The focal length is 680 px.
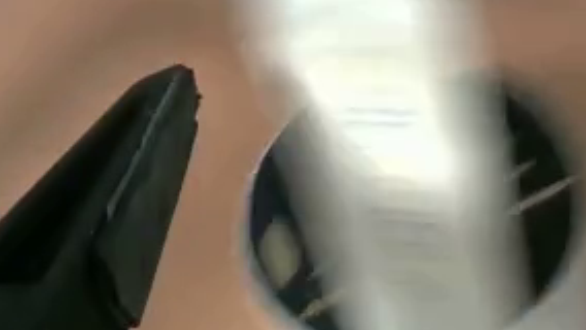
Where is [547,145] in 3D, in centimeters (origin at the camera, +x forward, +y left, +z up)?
(28.0, -11.0, 0.8)

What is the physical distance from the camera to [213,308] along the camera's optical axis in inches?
21.21

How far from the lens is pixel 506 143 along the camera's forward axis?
0.955 ft

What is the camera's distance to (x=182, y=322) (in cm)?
53.9

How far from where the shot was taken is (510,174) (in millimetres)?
284

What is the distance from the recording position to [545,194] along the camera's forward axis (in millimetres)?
271

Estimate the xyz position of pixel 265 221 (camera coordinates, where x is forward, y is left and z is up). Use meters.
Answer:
(0.311, 0.011, -0.024)

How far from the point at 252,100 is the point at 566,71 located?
0.972 feet

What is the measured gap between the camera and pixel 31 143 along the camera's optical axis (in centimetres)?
73.2

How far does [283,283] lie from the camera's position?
0.292 meters

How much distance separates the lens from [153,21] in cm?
80.2

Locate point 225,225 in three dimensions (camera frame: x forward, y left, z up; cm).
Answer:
(58.0, 5.2, -4.8)

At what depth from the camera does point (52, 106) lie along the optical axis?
75.8 cm
